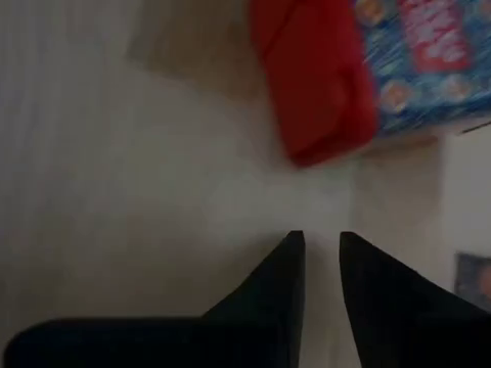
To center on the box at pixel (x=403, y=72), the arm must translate right.
